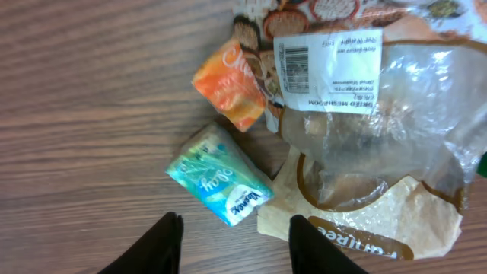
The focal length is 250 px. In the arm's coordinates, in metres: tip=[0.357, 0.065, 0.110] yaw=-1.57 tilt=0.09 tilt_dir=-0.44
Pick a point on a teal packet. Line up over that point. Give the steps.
Teal packet: at (211, 168)
Going straight down, the gripper lands at: (236, 130)
Error right in the picture ≈ -0.019 m
Error up in the picture ≈ -0.020 m
Picture right, in the arm's axes = (cos(yaw), sin(yaw)) = (cos(-1.57), sin(-1.57)) = (0.001, -1.000)
Picture up, in the arm's axes = (-sin(yaw), cos(yaw)) = (1.000, 0.001)
Move = error right · picture right + error up · picture up = -0.019 · (0.001, -1.000) + (-0.020) · (1.000, 0.001) = (-0.020, 0.019) m
New position = tip + move = (0.357, 0.065) + (-0.020, 0.019) = (0.337, 0.084) m
Distance to move = √((-0.020)² + 0.019²) = 0.028 m
Lined up before the move (within 0.02 m)? 0.028 ≥ 0.02, so no
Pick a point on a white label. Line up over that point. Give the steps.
White label: at (327, 63)
Going straight down, the gripper lands at: (236, 130)
Error right in the picture ≈ 0.043 m
Error up in the picture ≈ 0.057 m
Picture right, in the arm's axes = (cos(yaw), sin(yaw)) = (cos(-1.57), sin(-1.57)) = (0.001, -1.000)
Picture up, in the arm's axes = (-sin(yaw), cos(yaw)) = (1.000, 0.001)
Move = error right · picture right + error up · picture up = 0.043 · (0.001, -1.000) + 0.057 · (1.000, 0.001) = (0.057, -0.043) m
New position = tip + move = (0.357, 0.065) + (0.057, -0.043) = (0.414, 0.022) m
Distance to move = √(0.057² + (-0.043)²) = 0.071 m
Lined up before the move (within 0.02 m)? 0.071 ≥ 0.02, so no
